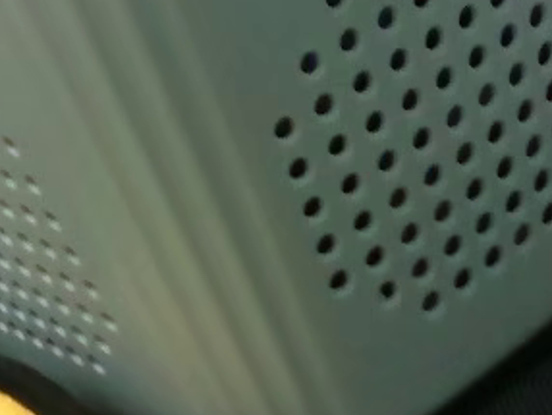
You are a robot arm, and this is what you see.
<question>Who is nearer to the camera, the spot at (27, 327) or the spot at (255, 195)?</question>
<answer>The spot at (255, 195)</answer>
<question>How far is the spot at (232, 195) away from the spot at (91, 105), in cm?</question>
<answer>3.4 centimetres</answer>
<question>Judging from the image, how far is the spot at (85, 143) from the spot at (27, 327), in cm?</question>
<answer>10.6 centimetres</answer>
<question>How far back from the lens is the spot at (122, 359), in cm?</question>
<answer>29.1 centimetres</answer>
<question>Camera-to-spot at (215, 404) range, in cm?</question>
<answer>27.7 centimetres</answer>
